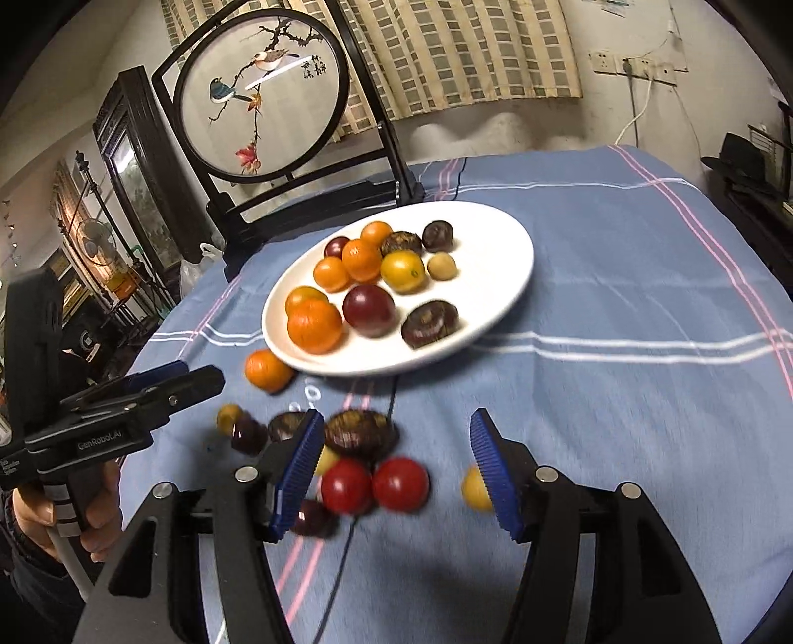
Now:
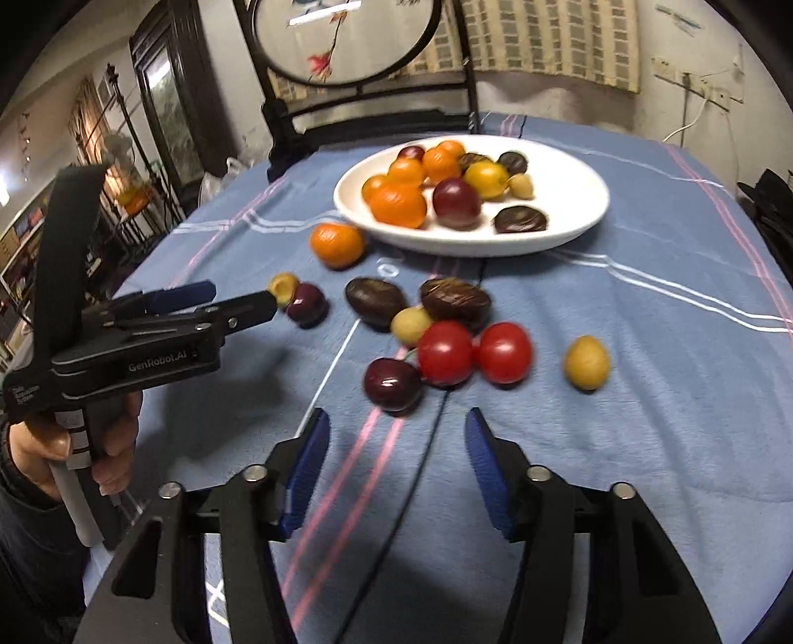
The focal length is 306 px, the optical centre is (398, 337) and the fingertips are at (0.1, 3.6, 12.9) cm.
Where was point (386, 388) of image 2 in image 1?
[301, 520]
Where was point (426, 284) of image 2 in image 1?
[328, 423]
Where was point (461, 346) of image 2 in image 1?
[357, 483]
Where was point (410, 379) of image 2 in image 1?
[320, 510]
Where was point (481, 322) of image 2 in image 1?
[382, 453]
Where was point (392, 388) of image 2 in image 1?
[304, 520]
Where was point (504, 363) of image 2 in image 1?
[397, 497]
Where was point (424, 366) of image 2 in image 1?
[327, 502]
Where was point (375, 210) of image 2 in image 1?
[292, 335]
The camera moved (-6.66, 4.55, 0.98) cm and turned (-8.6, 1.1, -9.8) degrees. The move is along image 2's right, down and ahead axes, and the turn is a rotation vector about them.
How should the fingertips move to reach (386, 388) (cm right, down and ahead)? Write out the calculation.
Match in image 1: (301, 520)
Lens distortion: too large to triangulate
Estimated depth ≈ 13.8 cm
Right of the camera = (x - centre x) · depth / focal length = (386 - 398) · 13.8 / 306 = -0.5 cm
Down from the camera = (y - centre y) · depth / focal length = (388 - 337) · 13.8 / 306 = 2.3 cm
From the fingertips = (right, down, depth) - fingertips = (-0.5, 2.3, 13.8) - (0.1, 3.6, 12.9) = (-0.6, -1.3, 0.9) cm
If I closed now, would that point be between the fingertips? maybe
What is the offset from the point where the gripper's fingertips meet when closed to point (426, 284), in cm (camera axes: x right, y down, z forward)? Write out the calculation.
Match in image 1: (328, 423)
Lens distortion: small
Without the rotation = (328, 423) rotated by (8.6, -1.1, 9.8) degrees = (314, 362)
Parallax in x = 314 - 426 = -112 px
Pixels from centre = 314 - 398 = -84 px
Depth = (focal length · move right - pixels from centre · move ahead) / parallax = (306 · (-6.66) - (-84) · 0.98) / (-112) = (-2037.96 - (-82.32)) / (-112) = -1955.64 / (-112) = 17.5 cm
Right of the camera = (x - centre x) · depth / focal length = (426 - 398) · 17.5 / 306 = 1.6 cm
Down from the camera = (y - centre y) · depth / focal length = (284 - 337) · 17.5 / 306 = -3.0 cm
From the fingertips = (right, down, depth) - fingertips = (1.6, -3.0, 17.5) - (0.1, 3.6, 12.9) = (1.5, -6.6, 4.6) cm
If I closed now, would that point be between the fingertips? no
